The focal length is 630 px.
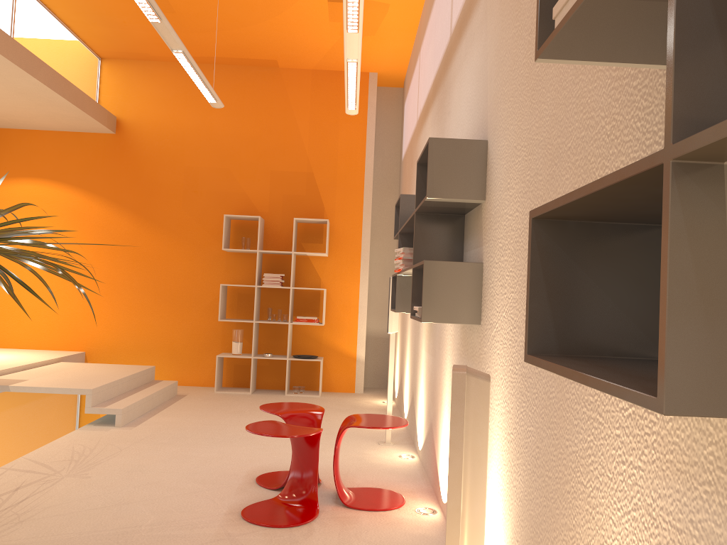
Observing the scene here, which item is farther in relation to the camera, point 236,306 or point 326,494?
point 236,306

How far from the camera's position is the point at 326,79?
7.58 metres

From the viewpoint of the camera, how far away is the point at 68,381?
5459mm

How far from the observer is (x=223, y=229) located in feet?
23.2

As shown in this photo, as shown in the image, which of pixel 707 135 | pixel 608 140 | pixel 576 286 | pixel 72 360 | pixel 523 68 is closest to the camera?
pixel 707 135

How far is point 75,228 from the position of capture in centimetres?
745

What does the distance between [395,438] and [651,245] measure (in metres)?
4.30

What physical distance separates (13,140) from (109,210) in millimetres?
1419

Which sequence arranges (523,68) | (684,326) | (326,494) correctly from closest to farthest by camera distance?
(684,326)
(523,68)
(326,494)

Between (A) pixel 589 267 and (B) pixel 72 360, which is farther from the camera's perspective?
(B) pixel 72 360

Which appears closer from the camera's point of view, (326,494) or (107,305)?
(326,494)

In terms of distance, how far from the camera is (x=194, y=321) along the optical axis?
7441 millimetres

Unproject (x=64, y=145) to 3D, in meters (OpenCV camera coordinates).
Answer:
(-3.56, -1.51, 7.48)

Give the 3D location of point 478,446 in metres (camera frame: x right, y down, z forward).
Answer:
(0.24, 0.36, 1.31)

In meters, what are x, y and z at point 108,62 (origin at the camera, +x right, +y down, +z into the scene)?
(-3.05, -2.51, 7.53)

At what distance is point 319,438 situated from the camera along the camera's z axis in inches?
134

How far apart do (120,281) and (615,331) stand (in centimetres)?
716

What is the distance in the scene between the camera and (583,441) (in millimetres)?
1466

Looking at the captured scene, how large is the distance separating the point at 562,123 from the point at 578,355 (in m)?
0.86

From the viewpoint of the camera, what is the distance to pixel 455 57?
3.72 meters

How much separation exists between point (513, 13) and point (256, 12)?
4370mm

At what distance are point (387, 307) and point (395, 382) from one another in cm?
125

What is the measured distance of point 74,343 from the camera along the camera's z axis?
7.40 meters
